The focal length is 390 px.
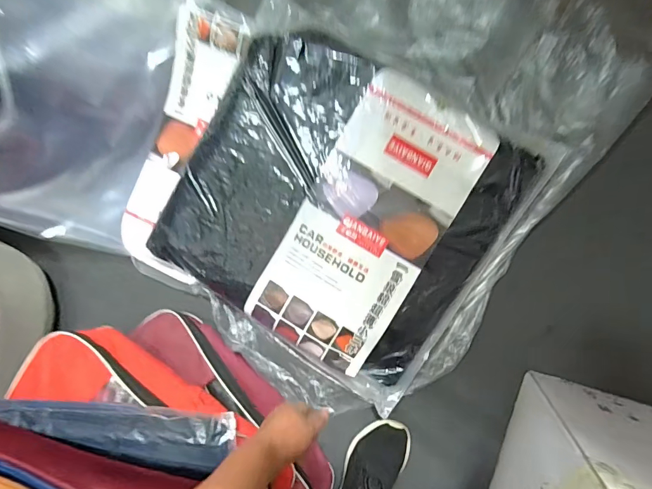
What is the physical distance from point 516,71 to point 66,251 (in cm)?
93.9

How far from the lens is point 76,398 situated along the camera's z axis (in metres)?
0.650

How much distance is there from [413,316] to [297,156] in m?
0.331

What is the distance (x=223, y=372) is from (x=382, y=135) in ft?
1.612

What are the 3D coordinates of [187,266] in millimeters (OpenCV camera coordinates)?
(-249, 39, 731)

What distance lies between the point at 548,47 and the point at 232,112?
0.526 metres

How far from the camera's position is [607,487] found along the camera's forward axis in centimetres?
37.0

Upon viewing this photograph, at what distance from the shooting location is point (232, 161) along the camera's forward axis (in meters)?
0.690

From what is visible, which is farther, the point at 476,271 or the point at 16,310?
the point at 16,310

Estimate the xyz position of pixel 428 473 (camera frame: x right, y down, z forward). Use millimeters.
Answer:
(198, 438, 741)

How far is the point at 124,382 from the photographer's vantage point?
64.8 cm

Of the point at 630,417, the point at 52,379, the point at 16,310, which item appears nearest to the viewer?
the point at 630,417

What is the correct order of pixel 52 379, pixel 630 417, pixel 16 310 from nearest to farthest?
pixel 630 417, pixel 52 379, pixel 16 310

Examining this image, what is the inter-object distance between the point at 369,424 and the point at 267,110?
58.3 centimetres

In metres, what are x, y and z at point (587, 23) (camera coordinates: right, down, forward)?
(0.384, -0.325, 0.551)

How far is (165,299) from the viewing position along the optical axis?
93.8 cm

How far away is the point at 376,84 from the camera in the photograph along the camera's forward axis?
640 mm

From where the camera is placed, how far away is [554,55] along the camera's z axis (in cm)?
59.0

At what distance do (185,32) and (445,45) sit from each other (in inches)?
18.38

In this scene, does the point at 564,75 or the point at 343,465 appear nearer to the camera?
the point at 564,75

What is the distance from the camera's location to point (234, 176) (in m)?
0.694

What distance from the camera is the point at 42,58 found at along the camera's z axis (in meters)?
0.645

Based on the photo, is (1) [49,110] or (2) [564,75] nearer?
(2) [564,75]
